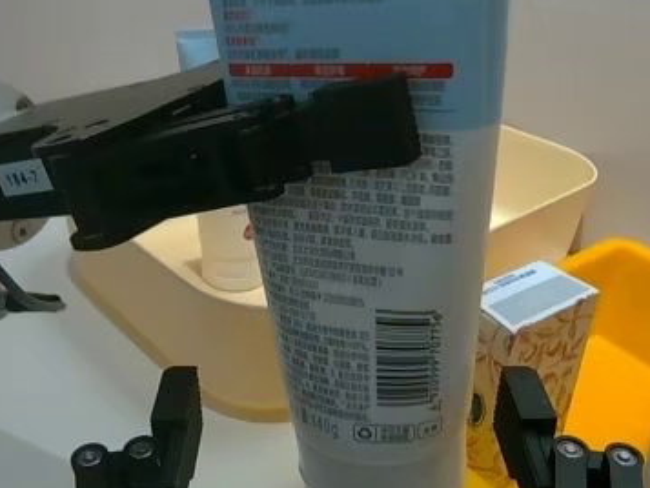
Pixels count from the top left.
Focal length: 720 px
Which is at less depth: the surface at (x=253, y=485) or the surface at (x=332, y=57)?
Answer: the surface at (x=332, y=57)
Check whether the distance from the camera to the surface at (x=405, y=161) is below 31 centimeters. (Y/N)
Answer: Y
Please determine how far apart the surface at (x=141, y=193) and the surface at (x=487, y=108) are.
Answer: 7.4 centimeters
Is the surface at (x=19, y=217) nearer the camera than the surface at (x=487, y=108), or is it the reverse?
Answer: the surface at (x=487, y=108)
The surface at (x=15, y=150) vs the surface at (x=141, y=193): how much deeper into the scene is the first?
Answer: 3.6 centimeters
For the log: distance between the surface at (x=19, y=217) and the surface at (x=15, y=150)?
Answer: 2.1 centimeters
